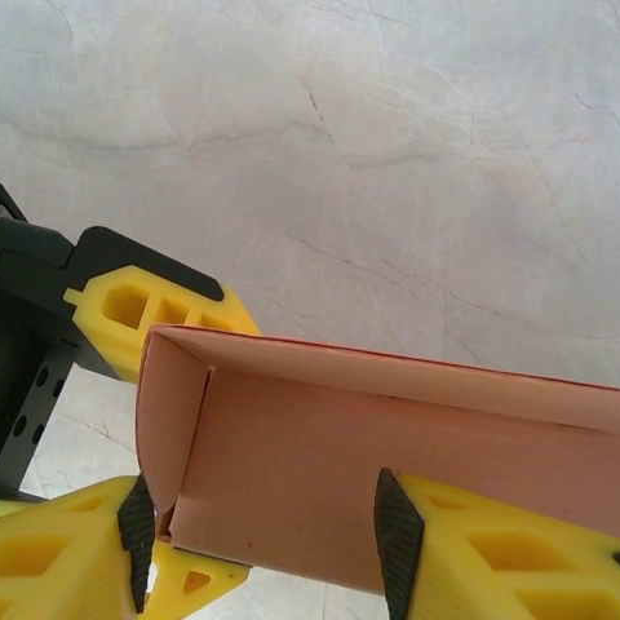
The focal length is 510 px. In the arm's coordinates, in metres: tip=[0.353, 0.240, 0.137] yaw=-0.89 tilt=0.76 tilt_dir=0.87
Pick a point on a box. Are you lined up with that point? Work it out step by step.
Box: pixel (268, 435)
Spot straight below the gripper: (277, 498)
Gap right in the image ≈ -0.002 m
Gap up in the image ≈ 0.013 m
Image right, in the arm's axes = (cos(yaw), sin(yaw)) = (cos(-0.89), sin(-0.89)) = (0.629, -0.777)
Image up, in the arm's axes = (-sin(yaw), cos(yaw)) = (0.777, 0.629)
Move = gap right × image right + gap up × image up = -0.002 × (0.629, -0.777) + 0.013 × (0.777, 0.629) = (0.009, 0.010) m
Goal = tip + move = (0.353, 0.240) + (0.009, 0.010) = (0.362, 0.250) m
Length of the move = √(0.009² + 0.010²) = 0.013 m
Lined up (within 0.02 m)? 0.013 < 0.02, so yes
